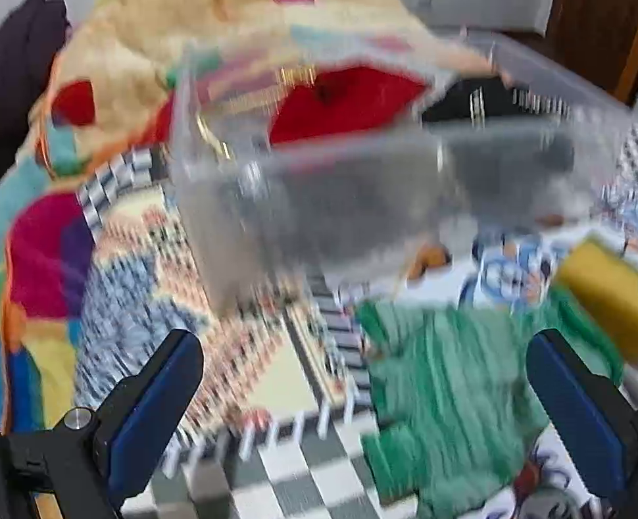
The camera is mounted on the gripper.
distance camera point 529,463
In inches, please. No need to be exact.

5 inches

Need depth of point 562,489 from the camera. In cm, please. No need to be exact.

12 centimeters

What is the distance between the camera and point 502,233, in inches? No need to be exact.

9 inches

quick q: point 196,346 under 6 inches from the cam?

yes

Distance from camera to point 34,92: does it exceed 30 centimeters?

yes

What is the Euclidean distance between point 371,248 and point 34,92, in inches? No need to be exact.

29 inches

